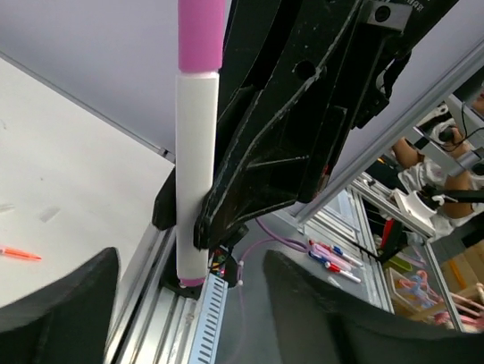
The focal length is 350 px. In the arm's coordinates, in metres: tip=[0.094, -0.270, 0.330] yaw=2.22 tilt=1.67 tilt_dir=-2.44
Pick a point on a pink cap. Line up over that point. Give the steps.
Pink cap: at (201, 13)
Spot straight below the gripper: (195, 259)
Gap right in the picture ≈ -0.045 m
Gap up in the picture ≈ 0.002 m
Picture right, in the arm's axes = (cos(yaw), sin(yaw)) = (cos(2.22), sin(2.22)) = (-0.605, 0.797)
Picture up, in the arm's axes = (-sin(yaw), cos(yaw)) = (-0.797, -0.605)
Move = gap right × picture right + gap up × picture up = -0.045 × (-0.605, 0.797) + 0.002 × (-0.797, -0.605) = (0.026, -0.037) m
New position = tip + move = (0.094, -0.270) + (0.026, -0.037) = (0.120, -0.307) m
Length of the move = √(0.026² + (-0.037)²) = 0.045 m
Lined up before moving (within 0.02 m)? 0.045 ≥ 0.02, so no
